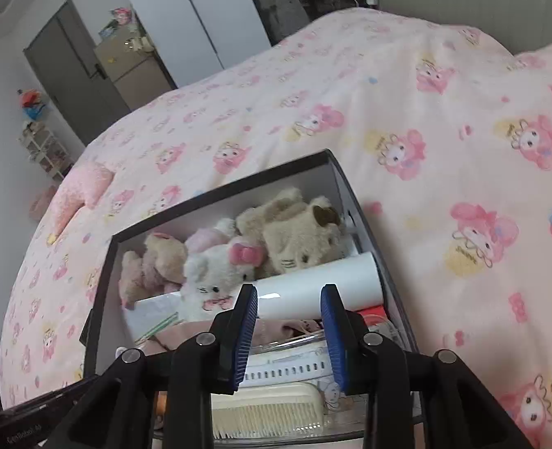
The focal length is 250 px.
From the camera, how far is the black box at (349, 198)? [mm]
Answer: 210 mm
What's the range from the camera to the cream comb at (267, 410)? [mm]
Answer: 148 mm
Which one's nearer, the spot at pixel (185, 296) or the spot at pixel (140, 148)?
Answer: the spot at pixel (185, 296)
Give me the range from the camera to the spot at pixel (254, 42). [mm]
Answer: 1478 mm
Give me the range from the camera to the spot at pixel (166, 256). [mm]
Answer: 260 mm
The spot at pixel (352, 403): less than 300 mm from camera?
Answer: yes
Find the distance between the spot at pixel (441, 218) and the camera. [mm]
Answer: 237 mm
What is the direct line distance between the spot at pixel (352, 403) and the cream comb at (267, 410)? [mm]
Answer: 61 mm
